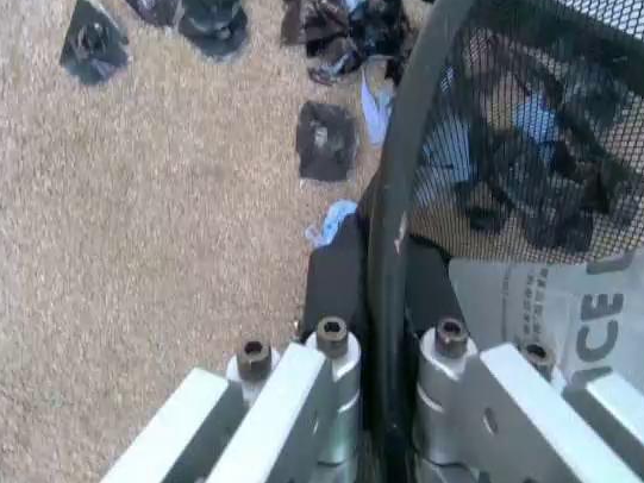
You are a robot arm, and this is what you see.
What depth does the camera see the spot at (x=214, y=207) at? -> 35.3 centimetres.
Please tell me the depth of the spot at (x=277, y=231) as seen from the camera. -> 35.9 centimetres.
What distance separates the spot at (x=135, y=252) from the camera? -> 33.8 centimetres.
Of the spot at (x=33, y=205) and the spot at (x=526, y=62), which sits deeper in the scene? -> The spot at (x=526, y=62).
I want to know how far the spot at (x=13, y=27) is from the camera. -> 34.5 centimetres.
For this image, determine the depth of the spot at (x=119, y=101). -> 35.2 centimetres.
